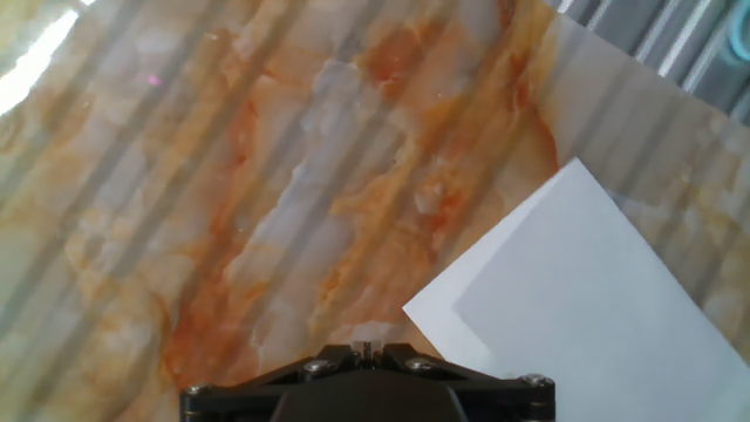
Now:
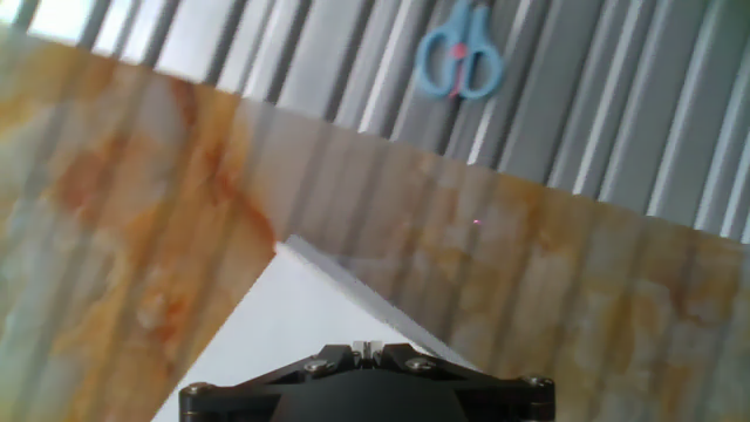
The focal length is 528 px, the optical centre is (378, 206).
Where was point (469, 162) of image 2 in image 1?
out of view
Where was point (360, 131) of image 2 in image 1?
[660, 74]
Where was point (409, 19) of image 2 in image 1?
out of view
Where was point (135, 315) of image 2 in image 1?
[412, 198]
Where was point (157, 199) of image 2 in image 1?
[457, 91]
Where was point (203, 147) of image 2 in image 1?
[511, 51]
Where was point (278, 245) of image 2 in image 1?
[559, 167]
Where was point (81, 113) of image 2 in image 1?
out of view
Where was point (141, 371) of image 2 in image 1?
[405, 253]
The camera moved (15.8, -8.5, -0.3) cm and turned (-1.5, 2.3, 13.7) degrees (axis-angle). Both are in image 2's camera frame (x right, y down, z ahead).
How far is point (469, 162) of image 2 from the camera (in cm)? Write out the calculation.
Same point in image 1: out of view, so can't triangulate
Estimated depth ≈ 36.9 cm
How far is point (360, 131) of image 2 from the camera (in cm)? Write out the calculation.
Same point in image 1: (660, 74)
Lens distortion: small
Corrected for the turn = (660, 74) rotated by (1.5, -2.3, -13.7) degrees = (596, 2)
Parallax in x = 596 - 360 = 236 px
Pixels from centre = 596 - 378 = 218 px
Depth = (focal length * move right - pixels from centre * move ahead) / parallax = (528 * 15.8 - 218 * (-0.3)) / 236 = (8342.4 - (-65.4)) / 236 = 8407.8 / 236 = 35.6 cm
